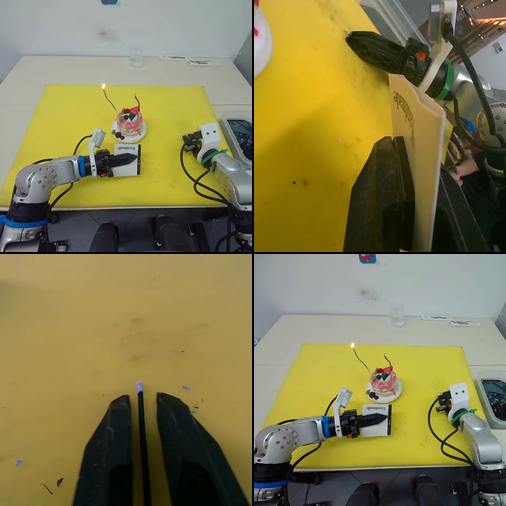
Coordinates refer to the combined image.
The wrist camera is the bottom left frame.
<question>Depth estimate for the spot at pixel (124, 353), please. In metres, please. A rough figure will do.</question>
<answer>0.13 m</answer>
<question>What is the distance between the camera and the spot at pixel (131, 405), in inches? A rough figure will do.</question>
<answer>4 in</answer>
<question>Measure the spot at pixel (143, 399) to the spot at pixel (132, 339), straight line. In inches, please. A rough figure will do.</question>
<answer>2 in</answer>
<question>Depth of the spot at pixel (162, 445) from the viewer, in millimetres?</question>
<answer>80 mm</answer>
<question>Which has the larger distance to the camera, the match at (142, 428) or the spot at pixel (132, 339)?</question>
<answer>The spot at pixel (132, 339)</answer>
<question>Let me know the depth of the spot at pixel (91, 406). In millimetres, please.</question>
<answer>106 mm</answer>
